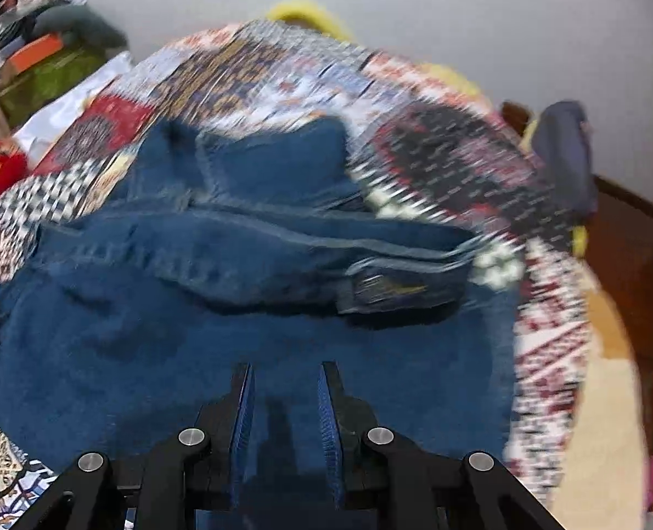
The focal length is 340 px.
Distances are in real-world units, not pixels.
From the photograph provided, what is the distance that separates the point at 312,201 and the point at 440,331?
4.92 inches

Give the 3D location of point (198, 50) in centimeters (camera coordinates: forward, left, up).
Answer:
(50.9, 22.6, 41.1)

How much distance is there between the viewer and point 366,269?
174mm

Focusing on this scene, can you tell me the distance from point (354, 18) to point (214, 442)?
1.399m

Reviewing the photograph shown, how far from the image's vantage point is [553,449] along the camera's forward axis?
0.164 meters

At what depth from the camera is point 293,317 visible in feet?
0.583

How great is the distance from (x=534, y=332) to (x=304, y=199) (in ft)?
0.660

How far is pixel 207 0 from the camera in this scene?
1025mm

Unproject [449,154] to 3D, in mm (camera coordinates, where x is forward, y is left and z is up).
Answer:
(345, -138, 123)

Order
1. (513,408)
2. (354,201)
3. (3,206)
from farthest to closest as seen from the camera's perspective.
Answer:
(3,206) → (354,201) → (513,408)

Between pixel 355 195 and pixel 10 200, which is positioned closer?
pixel 355 195

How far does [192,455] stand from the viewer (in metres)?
0.064

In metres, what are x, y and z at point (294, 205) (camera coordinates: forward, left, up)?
(0.239, 0.022, 0.043)

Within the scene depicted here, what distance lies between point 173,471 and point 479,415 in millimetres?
165

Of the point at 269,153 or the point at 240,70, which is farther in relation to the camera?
the point at 240,70

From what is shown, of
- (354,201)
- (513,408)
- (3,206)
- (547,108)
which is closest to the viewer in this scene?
(513,408)

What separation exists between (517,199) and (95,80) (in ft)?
3.373

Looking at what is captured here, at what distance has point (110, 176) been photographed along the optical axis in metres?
0.321

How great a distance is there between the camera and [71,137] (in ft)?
1.398

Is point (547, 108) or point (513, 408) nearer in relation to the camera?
point (513, 408)

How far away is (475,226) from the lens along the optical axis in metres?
0.285

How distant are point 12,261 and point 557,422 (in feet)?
1.928

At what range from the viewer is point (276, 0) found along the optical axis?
101.8 centimetres
